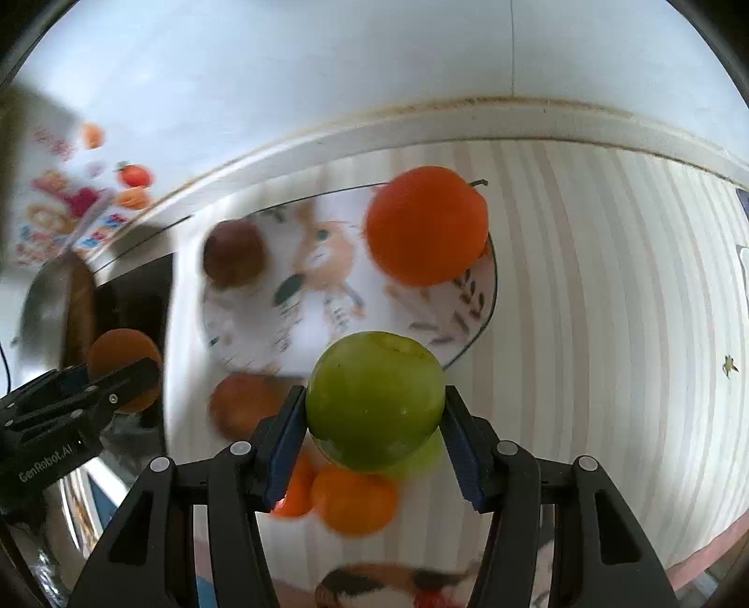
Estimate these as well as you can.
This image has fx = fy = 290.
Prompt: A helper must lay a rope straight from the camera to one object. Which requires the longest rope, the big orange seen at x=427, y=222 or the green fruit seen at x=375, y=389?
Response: The big orange.

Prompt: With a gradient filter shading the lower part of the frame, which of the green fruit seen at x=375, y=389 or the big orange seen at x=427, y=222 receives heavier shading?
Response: The green fruit.

